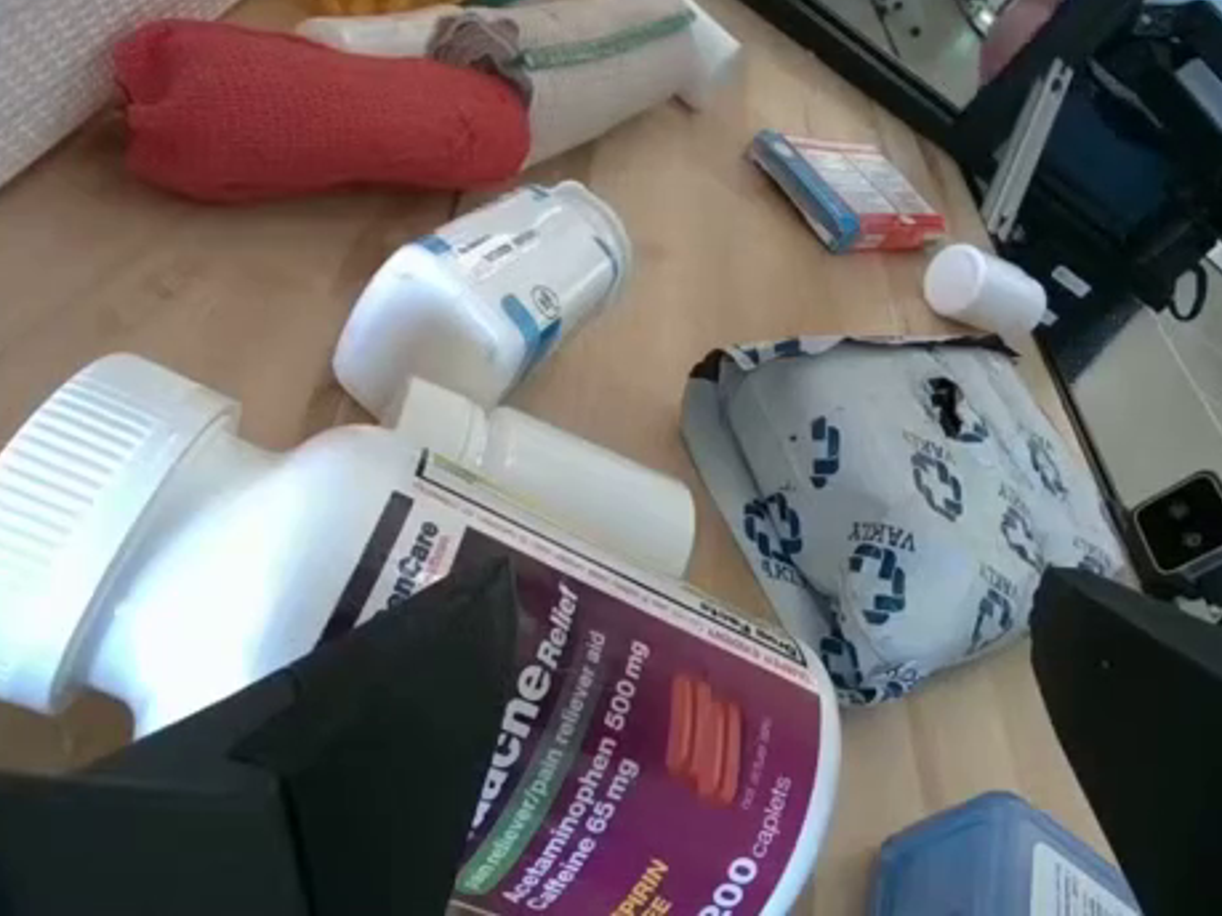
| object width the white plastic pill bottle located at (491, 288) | 1.6 inches |
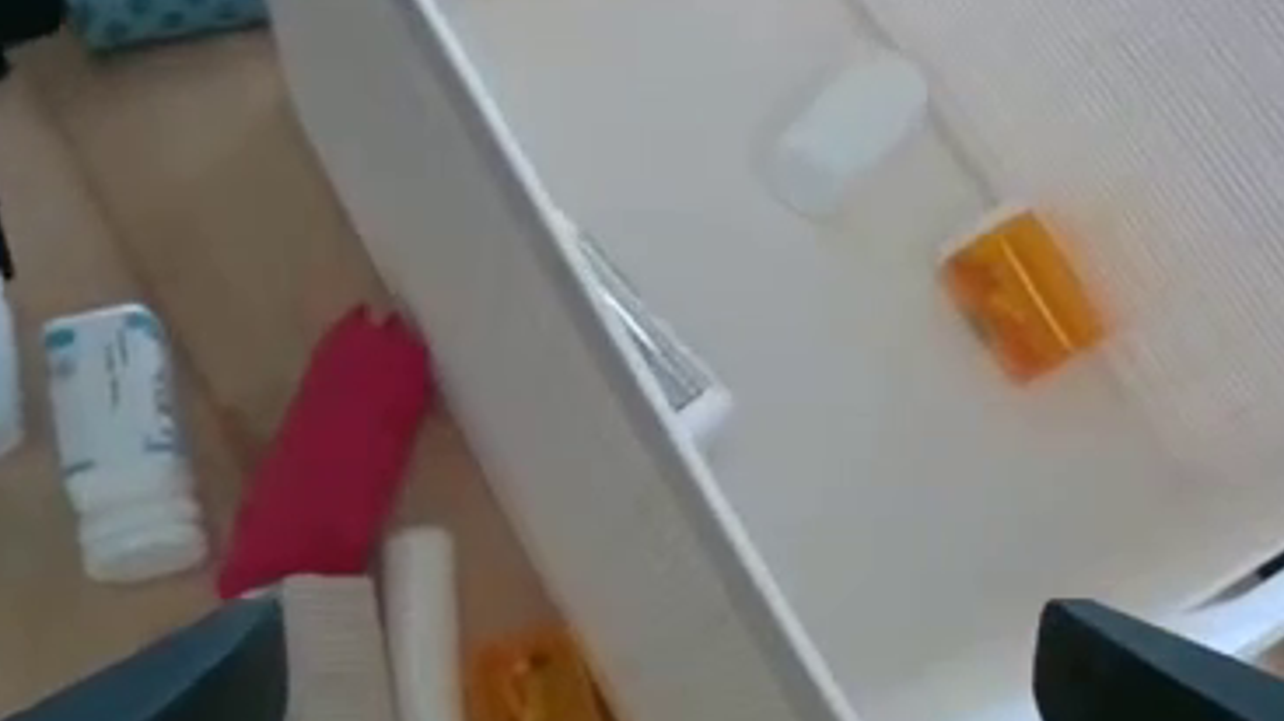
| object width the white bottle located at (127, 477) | 1.4 inches |
